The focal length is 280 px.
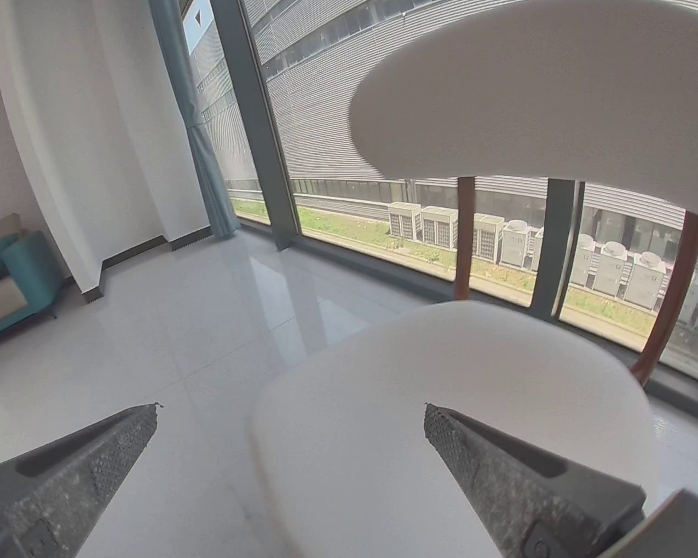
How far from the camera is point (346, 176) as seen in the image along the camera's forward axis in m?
1.27

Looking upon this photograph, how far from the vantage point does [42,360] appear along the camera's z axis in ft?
3.16

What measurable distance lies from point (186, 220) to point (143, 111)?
92.8cm

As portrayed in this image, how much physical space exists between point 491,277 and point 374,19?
953mm

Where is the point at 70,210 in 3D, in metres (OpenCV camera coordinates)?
(-2.026, -0.523, 1.431)

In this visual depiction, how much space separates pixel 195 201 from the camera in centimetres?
202.6

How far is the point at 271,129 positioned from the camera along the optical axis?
1.43 meters

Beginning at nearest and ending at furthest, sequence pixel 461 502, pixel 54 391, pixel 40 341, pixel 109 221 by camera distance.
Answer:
pixel 461 502
pixel 54 391
pixel 40 341
pixel 109 221

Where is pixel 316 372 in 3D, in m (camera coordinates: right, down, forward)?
(-0.036, 0.109, 0.324)

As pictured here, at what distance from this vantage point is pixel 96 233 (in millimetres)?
1682

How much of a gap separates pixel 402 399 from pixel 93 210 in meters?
2.50

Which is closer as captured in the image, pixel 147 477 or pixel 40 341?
pixel 147 477

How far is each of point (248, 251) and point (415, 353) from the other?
1.69 metres

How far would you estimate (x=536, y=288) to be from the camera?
721mm

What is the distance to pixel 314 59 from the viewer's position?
1.03 m

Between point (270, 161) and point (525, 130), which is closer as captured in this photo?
point (525, 130)

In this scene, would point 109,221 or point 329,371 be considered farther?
point 109,221

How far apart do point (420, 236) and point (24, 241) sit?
2510 mm

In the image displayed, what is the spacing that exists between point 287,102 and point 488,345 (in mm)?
1451

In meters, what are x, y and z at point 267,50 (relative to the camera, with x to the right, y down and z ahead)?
(-0.360, -1.193, 1.182)

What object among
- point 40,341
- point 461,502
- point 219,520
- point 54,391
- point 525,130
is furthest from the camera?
point 40,341

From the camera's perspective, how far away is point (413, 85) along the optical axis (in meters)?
0.29

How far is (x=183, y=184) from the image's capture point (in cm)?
191.7
